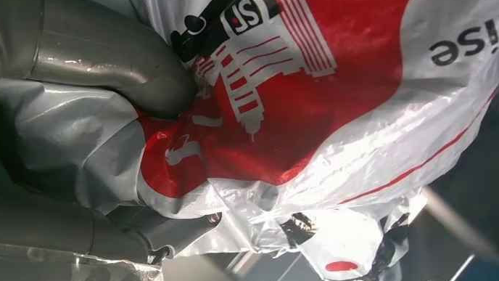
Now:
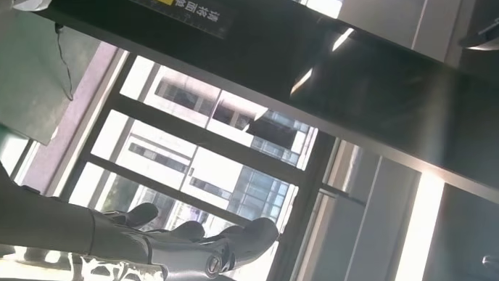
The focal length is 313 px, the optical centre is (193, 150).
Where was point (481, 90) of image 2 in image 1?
out of view
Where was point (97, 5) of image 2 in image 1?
out of view
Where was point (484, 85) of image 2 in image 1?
out of view
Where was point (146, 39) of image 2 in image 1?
out of view
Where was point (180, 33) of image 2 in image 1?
out of view
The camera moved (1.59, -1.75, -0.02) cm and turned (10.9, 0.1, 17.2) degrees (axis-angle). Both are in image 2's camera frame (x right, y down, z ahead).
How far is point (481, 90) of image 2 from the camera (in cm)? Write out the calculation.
Same point in image 1: out of view, so can't triangulate
Estimated depth ≈ 40.8 cm
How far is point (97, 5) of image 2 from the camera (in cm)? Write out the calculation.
Same point in image 1: out of view, so can't triangulate
Estimated depth ≈ 39.3 cm
